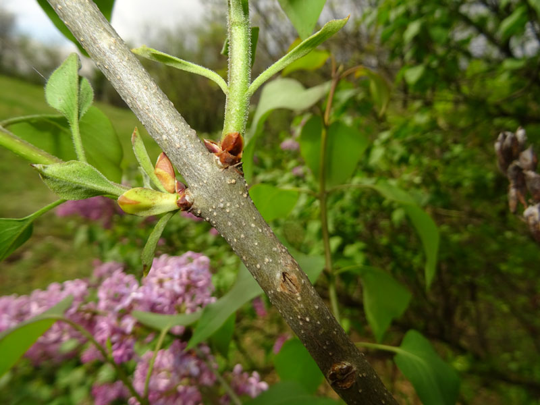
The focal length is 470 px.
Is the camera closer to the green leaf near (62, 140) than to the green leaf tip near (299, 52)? no
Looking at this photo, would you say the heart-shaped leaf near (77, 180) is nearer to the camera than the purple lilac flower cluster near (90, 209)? yes
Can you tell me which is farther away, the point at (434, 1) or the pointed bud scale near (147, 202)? the point at (434, 1)
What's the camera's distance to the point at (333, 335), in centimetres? 9.2 cm
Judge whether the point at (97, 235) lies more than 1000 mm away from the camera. no
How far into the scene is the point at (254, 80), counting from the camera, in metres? 0.098 m
